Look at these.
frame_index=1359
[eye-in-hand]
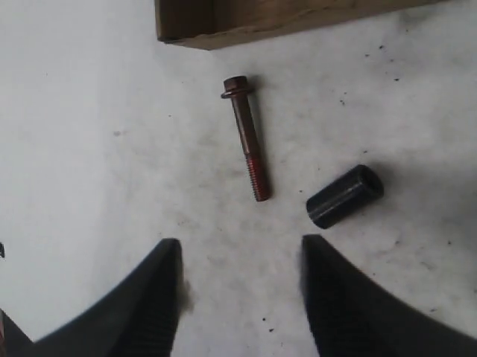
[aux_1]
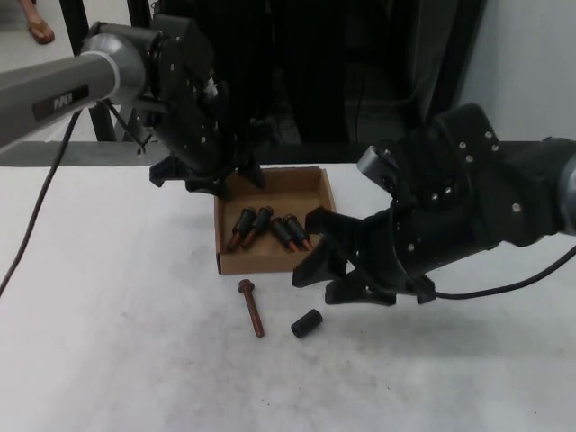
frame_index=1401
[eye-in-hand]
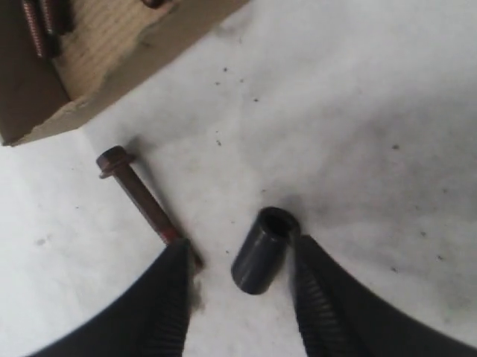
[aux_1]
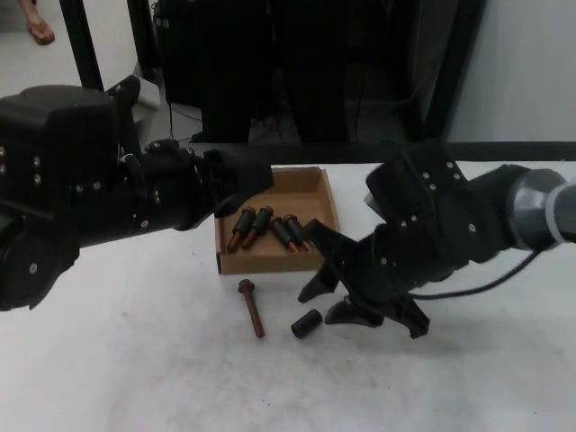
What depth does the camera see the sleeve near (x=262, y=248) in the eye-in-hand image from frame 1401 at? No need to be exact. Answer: 14cm
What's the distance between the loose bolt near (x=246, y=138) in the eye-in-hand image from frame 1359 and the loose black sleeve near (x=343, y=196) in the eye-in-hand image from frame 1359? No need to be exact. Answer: 7cm
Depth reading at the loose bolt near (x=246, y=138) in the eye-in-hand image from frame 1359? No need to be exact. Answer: 21cm
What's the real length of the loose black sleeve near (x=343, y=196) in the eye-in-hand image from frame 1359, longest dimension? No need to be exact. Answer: 4cm
